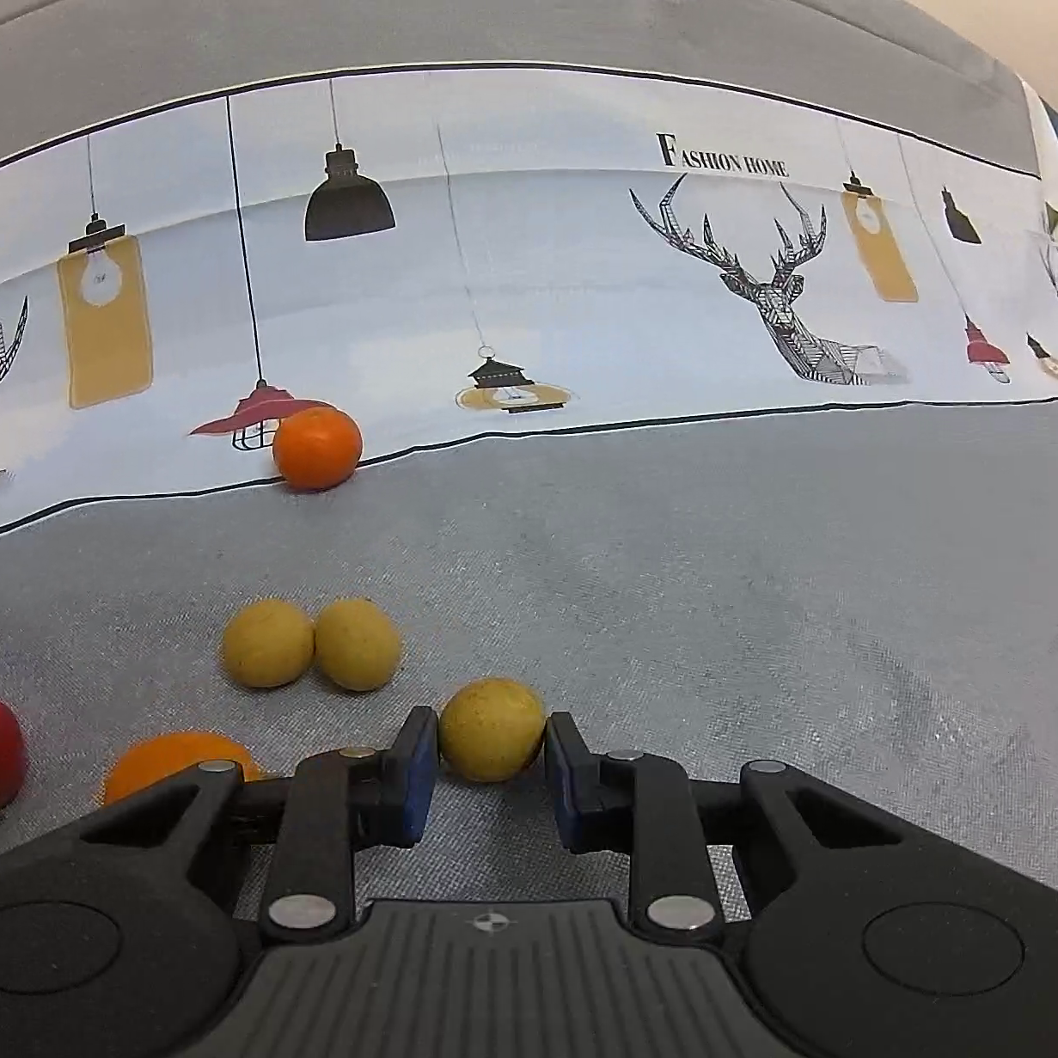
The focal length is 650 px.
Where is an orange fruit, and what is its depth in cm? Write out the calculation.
Position in the image: (315, 448)
Opposite edges: (274, 459), (361, 437)
Span in pixels = sqrt((361 - 274)^2 + (459 - 437)^2) = 90 px
Physical span ≈ 3.8 cm
Depth = focal length * physical span / span in pixels = 650 * 3.8 / 90 = 27.4 cm
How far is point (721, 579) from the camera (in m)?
0.217
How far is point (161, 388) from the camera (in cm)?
33.9
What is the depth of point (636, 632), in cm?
19.7
